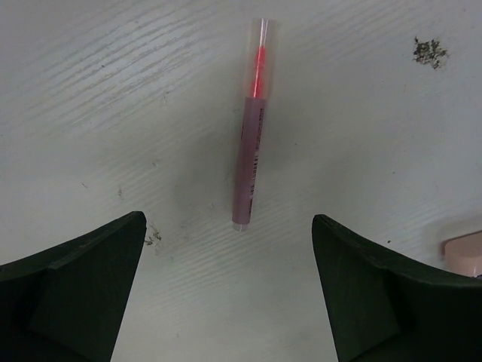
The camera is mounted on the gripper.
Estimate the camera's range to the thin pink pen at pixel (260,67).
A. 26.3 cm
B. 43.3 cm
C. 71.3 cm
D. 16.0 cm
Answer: D
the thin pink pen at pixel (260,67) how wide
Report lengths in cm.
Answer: 1.1 cm.
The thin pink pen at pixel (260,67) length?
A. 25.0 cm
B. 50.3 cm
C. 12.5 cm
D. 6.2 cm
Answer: C
